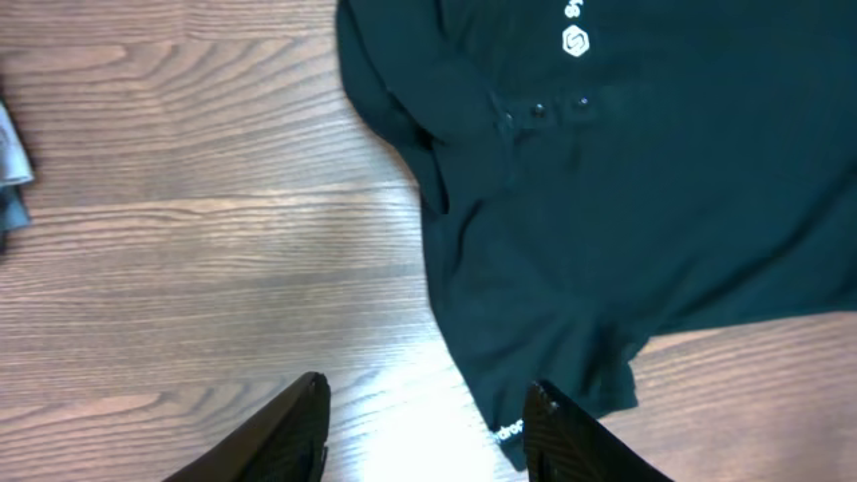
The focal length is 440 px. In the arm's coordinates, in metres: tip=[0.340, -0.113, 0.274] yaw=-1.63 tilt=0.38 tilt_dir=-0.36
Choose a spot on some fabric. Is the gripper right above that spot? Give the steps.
Fabric: at (620, 133)
Where the gripper would land: (390, 252)
Offset right in the image ≈ 0.201 m
Offset up in the image ≈ 0.104 m
Image right, in the arm's axes = (cos(yaw), sin(yaw)) = (cos(-1.63), sin(-1.63)) = (-0.059, -0.998)
Image up, in the arm's axes = (-sin(yaw), cos(yaw)) = (0.998, -0.059)
Move = offset right · image right + offset up · image up = 0.201 · (-0.059, -0.998) + 0.104 · (0.998, -0.059) = (0.092, -0.207) m
New position = tip + move = (0.340, -0.113) + (0.092, -0.207) = (0.432, -0.320) m
Distance to move = √(0.092² + (-0.207)²) = 0.227 m
Lined up (within 0.02 m)? 0.227 ≥ 0.02, so no
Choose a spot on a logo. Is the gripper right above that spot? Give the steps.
Logo: at (506, 433)
Where the gripper would land: (390, 252)
Offset right in the image ≈ 0.102 m
Offset up in the image ≈ -0.161 m
Image right, in the arm's axes = (cos(yaw), sin(yaw)) = (cos(-1.63), sin(-1.63)) = (-0.059, -0.998)
Image up, in the arm's axes = (-sin(yaw), cos(yaw)) = (0.998, -0.059)
Move = offset right · image right + offset up · image up = 0.102 · (-0.059, -0.998) + (-0.161) · (0.998, -0.059) = (-0.167, -0.092) m
New position = tip + move = (0.340, -0.113) + (-0.167, -0.092) = (0.173, -0.205) m
Distance to move = √((-0.167)² + (-0.092)²) = 0.191 m
Lined up (within 0.02 m)? 0.191 ≥ 0.02, so no
